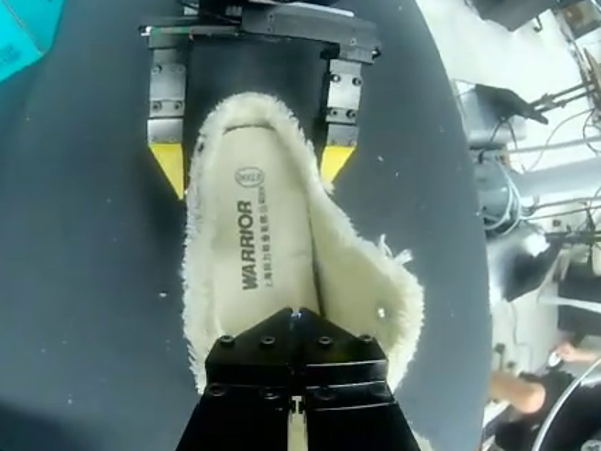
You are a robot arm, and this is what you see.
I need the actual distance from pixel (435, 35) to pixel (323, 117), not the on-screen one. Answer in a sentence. The estimated distance from pixel (323, 117) to pixel (435, 35) is 1577 mm.
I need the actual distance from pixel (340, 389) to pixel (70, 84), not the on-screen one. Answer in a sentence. The estimated distance from pixel (70, 84) to pixel (340, 389) is 263 mm.
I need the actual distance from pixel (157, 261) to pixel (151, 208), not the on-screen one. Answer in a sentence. The estimated distance from pixel (151, 208) to pixel (157, 261) is 36 mm.
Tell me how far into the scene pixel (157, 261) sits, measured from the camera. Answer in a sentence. The depth of pixel (157, 261) is 174 mm.
